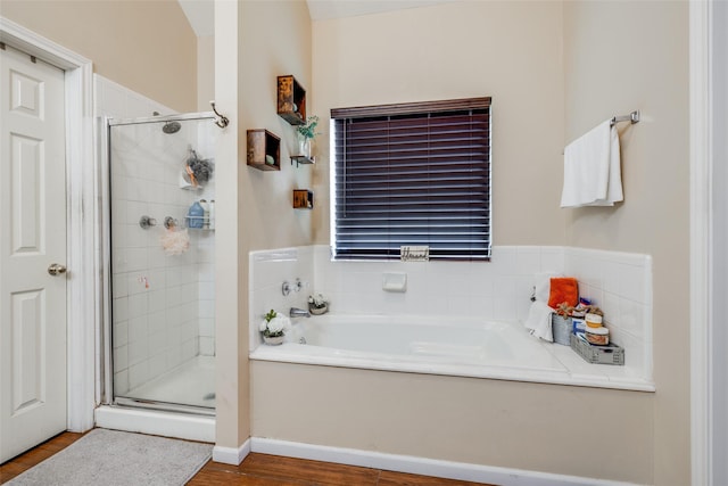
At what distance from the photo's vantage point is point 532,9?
217cm

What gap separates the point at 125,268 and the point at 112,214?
1.07 feet

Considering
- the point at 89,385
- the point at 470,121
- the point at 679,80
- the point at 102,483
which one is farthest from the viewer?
the point at 470,121

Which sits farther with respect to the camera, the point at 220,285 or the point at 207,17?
the point at 207,17

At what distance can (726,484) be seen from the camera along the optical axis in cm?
103

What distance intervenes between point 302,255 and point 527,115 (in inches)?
70.5

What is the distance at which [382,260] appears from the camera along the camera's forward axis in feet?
7.86

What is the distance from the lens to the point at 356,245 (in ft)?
8.07

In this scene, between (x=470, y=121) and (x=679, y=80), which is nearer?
(x=679, y=80)

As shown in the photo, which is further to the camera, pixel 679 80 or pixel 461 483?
pixel 461 483

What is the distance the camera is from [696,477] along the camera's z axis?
109cm

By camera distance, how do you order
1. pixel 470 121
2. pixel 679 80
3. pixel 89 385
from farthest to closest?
1. pixel 470 121
2. pixel 89 385
3. pixel 679 80

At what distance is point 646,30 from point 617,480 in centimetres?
183

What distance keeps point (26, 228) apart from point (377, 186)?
196cm

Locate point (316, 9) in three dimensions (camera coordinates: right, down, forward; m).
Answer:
(-0.35, -1.72, 2.42)

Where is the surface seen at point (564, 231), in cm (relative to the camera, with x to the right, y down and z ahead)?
(131, -7, 214)

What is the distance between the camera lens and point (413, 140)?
2.36 metres

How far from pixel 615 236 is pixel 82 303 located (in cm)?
277

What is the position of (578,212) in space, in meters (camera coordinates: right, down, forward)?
(1.28, -0.18, 1.95)

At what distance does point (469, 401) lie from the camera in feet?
4.69

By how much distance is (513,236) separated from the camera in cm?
222

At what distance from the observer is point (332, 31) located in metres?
2.46

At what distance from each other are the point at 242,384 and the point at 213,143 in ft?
4.66
